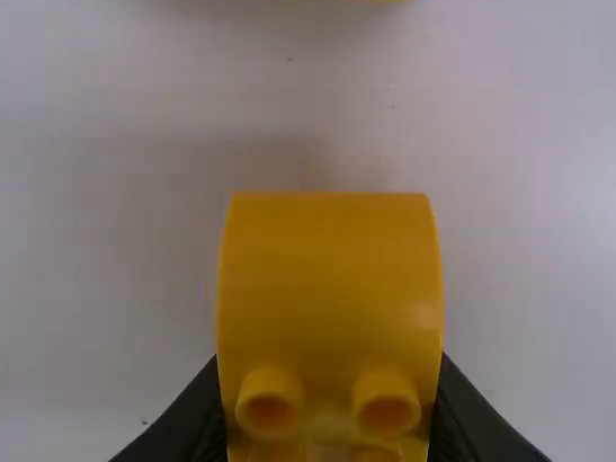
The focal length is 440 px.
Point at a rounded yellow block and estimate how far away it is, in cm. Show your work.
Pixel: (329, 283)
Edge pixels: (216, 326), (443, 326)
Span in pixels = 443 − 216 = 227 px
Physical span ≈ 3.4 cm
Depth = focal length × physical span / span in pixels = 440 × 3.4 / 227 = 6.6 cm
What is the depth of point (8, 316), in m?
0.098
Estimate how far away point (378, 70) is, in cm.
8.4
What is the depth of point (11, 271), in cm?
9.4
